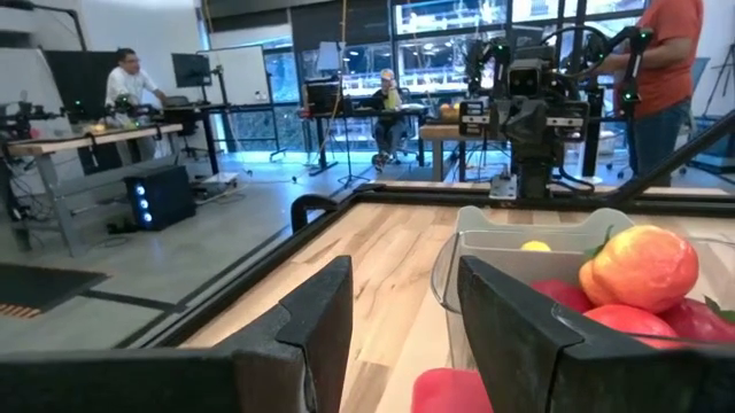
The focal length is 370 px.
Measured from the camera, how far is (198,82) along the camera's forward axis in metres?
3.596

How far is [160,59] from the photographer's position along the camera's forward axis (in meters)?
4.355

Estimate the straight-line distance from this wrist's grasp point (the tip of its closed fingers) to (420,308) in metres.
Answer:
0.335

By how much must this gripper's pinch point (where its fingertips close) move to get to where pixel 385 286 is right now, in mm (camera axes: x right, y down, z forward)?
(8, 79, 372)

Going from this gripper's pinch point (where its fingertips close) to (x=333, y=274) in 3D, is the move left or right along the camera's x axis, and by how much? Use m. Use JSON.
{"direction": "left", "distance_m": 0.019}

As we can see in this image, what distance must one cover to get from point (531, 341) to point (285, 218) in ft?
11.211

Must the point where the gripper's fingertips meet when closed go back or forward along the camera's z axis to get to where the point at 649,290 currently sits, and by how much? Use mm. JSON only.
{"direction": "forward", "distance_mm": 158}

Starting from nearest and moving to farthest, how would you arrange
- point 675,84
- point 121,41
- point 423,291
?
point 423,291 < point 675,84 < point 121,41

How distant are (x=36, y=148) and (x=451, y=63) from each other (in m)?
3.763

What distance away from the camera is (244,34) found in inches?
187.17

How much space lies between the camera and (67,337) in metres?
1.885

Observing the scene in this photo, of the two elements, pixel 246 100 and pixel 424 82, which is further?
pixel 246 100

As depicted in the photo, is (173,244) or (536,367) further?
(173,244)

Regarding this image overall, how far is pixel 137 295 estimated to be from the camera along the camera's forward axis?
2.246m

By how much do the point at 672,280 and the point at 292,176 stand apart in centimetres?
464.9

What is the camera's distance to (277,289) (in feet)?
1.608

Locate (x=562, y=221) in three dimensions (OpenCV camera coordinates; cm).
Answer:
(33.3, 2.0, 64.6)

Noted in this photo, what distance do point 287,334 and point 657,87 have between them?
2493 millimetres

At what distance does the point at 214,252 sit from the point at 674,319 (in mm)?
2891

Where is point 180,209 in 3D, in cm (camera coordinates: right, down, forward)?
(-177.4, -1.0, 344.7)

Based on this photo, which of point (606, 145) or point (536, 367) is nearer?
point (536, 367)

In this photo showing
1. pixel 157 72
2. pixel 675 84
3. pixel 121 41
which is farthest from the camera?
pixel 157 72

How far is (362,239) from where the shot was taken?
25.00 inches

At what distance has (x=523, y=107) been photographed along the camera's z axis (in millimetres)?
523

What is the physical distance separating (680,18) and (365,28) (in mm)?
3225

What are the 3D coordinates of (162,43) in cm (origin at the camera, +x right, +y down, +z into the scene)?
(-247.4, -198.6, 436.3)

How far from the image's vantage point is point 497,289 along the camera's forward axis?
3.20 inches
